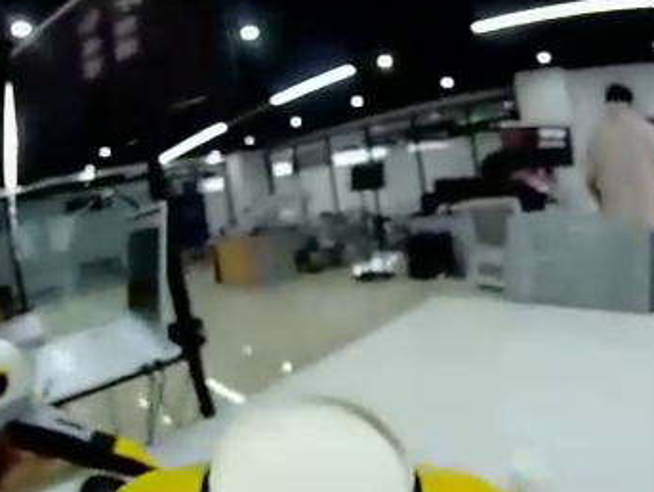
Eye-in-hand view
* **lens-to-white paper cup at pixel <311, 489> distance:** 8.5 cm
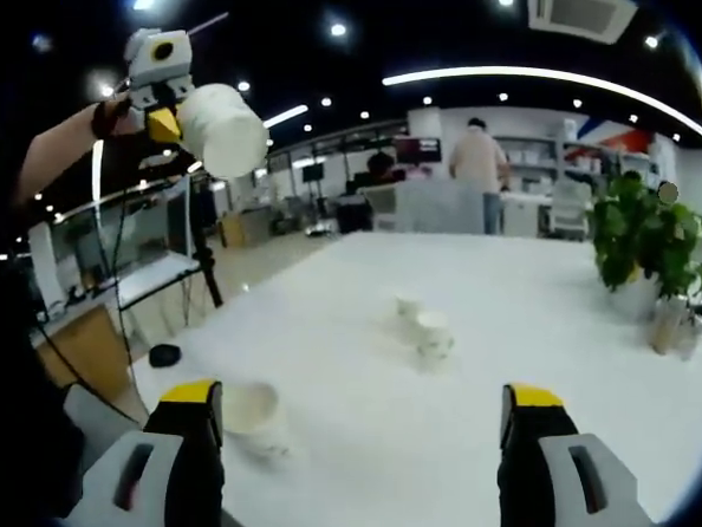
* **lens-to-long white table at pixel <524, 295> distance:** 49.4 cm
